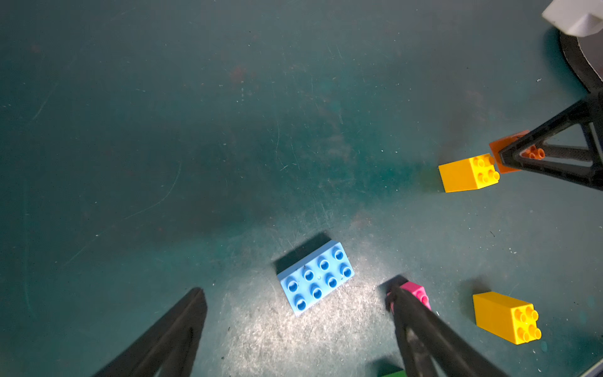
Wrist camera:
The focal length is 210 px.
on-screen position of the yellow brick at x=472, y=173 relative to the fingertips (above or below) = above
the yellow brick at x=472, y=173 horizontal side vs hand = right
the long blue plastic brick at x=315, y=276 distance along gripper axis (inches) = 2.5
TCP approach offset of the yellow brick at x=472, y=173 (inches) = 5.3
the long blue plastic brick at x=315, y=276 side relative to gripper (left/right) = right
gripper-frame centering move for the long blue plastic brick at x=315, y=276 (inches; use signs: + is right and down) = 0.5, 2.3
